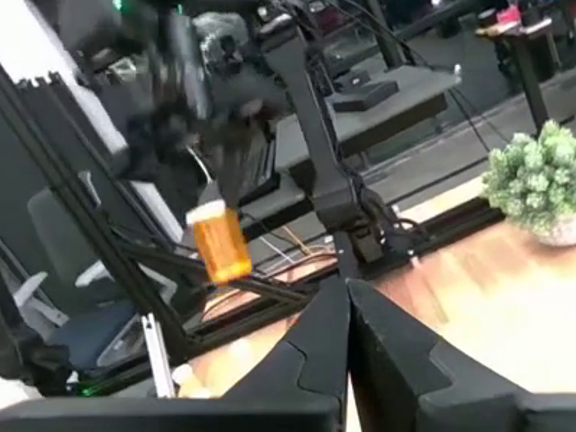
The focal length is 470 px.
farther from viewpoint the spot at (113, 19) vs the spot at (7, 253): the spot at (7, 253)
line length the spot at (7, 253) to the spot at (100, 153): 0.91 m
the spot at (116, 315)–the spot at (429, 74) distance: 1.65 m
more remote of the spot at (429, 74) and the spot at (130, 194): the spot at (130, 194)
